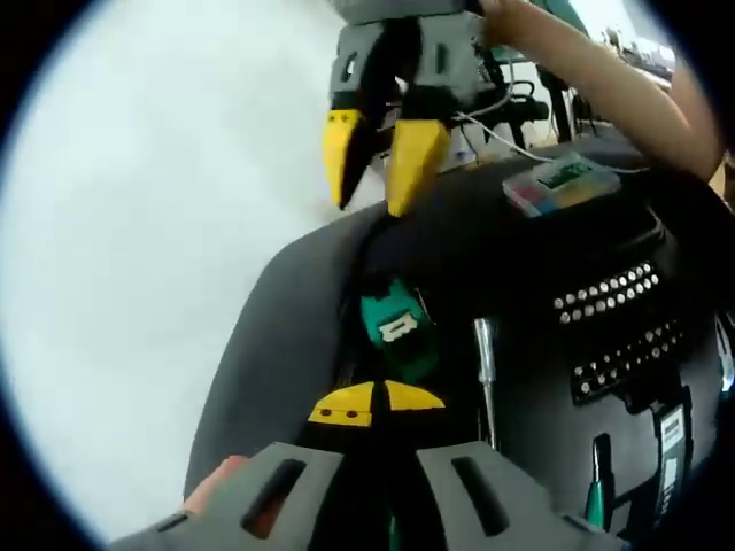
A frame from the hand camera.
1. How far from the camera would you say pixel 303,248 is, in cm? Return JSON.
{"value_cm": 36.1}
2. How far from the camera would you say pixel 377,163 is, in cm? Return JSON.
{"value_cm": 99.5}
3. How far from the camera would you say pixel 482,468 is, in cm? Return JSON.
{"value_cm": 4.4}
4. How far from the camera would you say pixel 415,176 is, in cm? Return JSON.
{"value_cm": 9.9}
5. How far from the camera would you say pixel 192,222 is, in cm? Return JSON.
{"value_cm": 29.8}
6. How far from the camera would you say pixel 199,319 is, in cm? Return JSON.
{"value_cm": 28.2}
